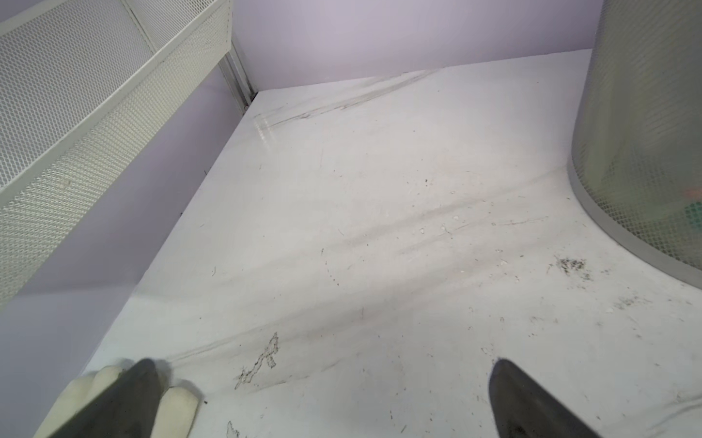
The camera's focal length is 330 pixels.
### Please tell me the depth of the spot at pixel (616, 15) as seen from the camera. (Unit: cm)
It's 20.0 centimeters away.

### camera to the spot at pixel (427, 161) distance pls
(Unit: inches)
It's about 14.5 inches away.

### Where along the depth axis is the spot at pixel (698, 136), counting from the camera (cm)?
It's roughly 18.8 centimeters from the lens.

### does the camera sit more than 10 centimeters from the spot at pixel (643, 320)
Yep

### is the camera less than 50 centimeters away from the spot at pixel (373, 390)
Yep

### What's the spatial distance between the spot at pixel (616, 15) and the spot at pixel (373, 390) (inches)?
Roughly 10.7 inches.

